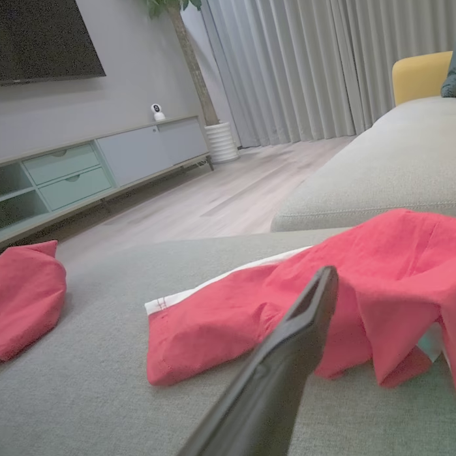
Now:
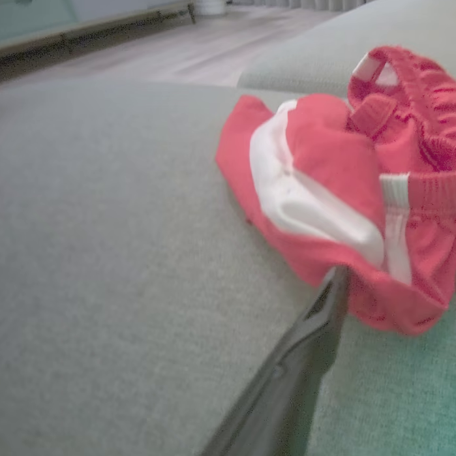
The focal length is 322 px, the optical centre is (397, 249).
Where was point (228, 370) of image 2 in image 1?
out of view
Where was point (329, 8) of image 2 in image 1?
[325, 137]
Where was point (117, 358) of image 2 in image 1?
out of view
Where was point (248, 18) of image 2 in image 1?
[257, 158]
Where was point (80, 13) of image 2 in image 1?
[117, 179]
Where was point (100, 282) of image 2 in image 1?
hidden
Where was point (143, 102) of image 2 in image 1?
[216, 262]
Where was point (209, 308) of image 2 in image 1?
[324, 422]
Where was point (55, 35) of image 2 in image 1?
[96, 200]
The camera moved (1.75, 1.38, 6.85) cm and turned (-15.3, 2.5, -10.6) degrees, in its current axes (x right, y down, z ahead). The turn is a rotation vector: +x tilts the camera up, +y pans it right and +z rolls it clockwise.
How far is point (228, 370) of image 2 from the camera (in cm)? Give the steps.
In image 1: out of view, so can't triangulate
Depth by eye ≈ 12.8 cm
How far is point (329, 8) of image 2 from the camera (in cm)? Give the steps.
In image 1: (325, 137)
Lens distortion: small
Without the rotation = (325, 137) rotated by (15.3, -2.5, 10.6) degrees = (332, 11)
Parallax in x = 332 - 329 = 3 px, too small to triangulate
Depth by eye ≈ 320.9 cm
